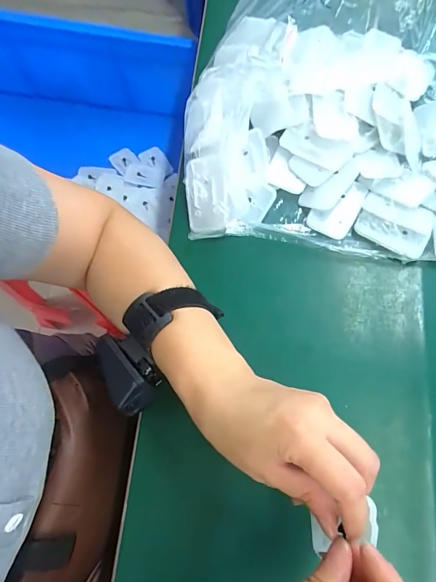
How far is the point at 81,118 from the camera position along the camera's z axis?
776 millimetres

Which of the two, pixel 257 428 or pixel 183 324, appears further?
pixel 183 324

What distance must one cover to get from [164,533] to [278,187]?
1.079 ft

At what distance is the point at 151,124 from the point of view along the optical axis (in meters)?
0.76

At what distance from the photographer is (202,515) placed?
27.4cm

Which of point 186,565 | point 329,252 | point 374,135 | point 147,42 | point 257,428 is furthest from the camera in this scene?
point 147,42

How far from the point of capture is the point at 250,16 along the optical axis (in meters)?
0.41

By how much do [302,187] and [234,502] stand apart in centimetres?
30.3

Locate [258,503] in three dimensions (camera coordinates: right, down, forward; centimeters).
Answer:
(3.6, 18.4, 27.5)

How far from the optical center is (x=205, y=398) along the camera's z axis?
0.21m

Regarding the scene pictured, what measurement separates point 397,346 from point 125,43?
2.082ft

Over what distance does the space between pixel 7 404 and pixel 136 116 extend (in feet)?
2.16

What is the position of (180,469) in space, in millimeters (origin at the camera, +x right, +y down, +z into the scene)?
(-30, 156, 290)

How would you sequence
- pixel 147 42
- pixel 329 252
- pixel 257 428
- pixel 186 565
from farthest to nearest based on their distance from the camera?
pixel 147 42 > pixel 329 252 > pixel 186 565 > pixel 257 428

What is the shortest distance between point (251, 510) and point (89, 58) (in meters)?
0.74

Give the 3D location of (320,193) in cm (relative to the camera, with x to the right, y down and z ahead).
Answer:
(10.7, -9.4, 34.8)

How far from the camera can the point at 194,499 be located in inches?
11.03

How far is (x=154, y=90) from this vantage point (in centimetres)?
69.9

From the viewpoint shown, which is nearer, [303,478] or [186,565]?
[303,478]

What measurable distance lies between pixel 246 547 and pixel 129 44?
0.72 metres

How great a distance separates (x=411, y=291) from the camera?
0.992 feet

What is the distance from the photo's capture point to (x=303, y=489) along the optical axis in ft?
0.61

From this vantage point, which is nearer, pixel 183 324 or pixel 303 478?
pixel 303 478
